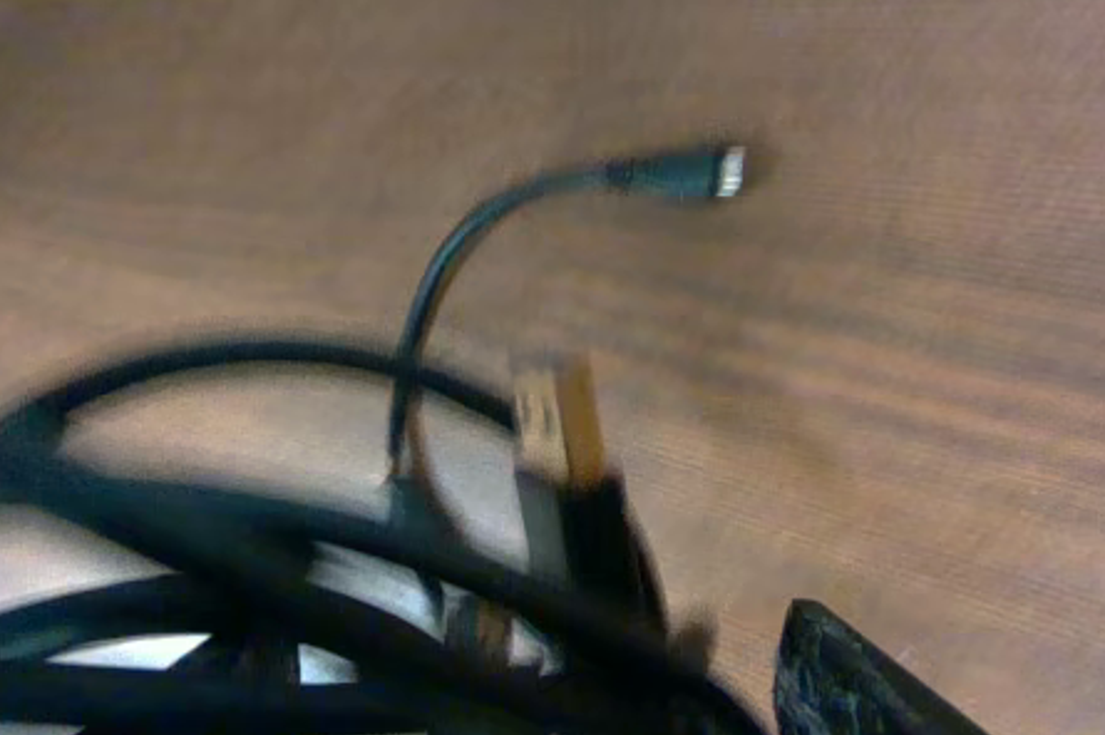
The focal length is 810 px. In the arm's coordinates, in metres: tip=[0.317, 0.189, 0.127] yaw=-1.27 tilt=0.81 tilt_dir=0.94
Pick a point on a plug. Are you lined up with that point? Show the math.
Plug: pixel (701, 170)
Spot straight below the gripper: (535, 657)
Offset right in the image ≈ -0.028 m (as if seen from straight overhead; perspective puts the point's pixel right of the landing spot)
Offset up in the image ≈ 0.120 m
Image right, in the arm's axes = (cos(yaw), sin(yaw)) = (cos(-1.27), sin(-1.27)) = (0.296, -0.955)
Image up, in the arm's axes = (-sin(yaw), cos(yaw)) = (0.955, 0.296)
Move = offset right * image right + offset up * image up = -0.028 * (0.296, -0.955) + 0.120 * (0.955, 0.296) = (0.106, 0.062) m
Goal = tip + move = (0.317, 0.189) + (0.106, 0.062) = (0.423, 0.251) m
Distance to move = sqrt(0.106^2 + 0.062^2) = 0.123 m
Lined up (within 0.02 m)? 0.123 >= 0.02, so no
